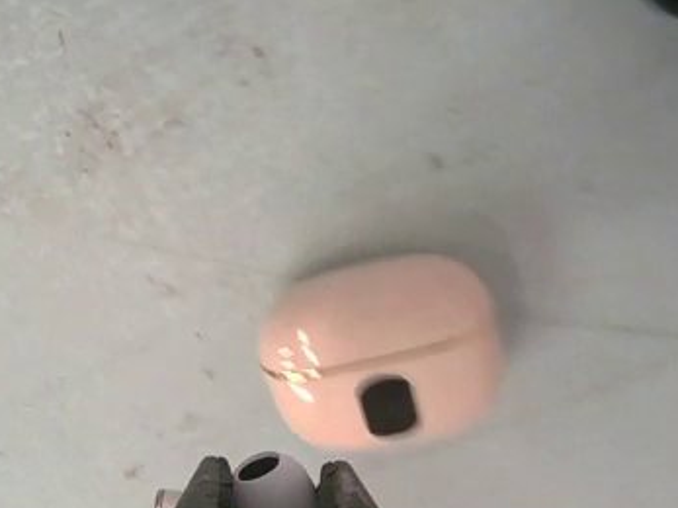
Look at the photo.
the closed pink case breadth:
5 cm
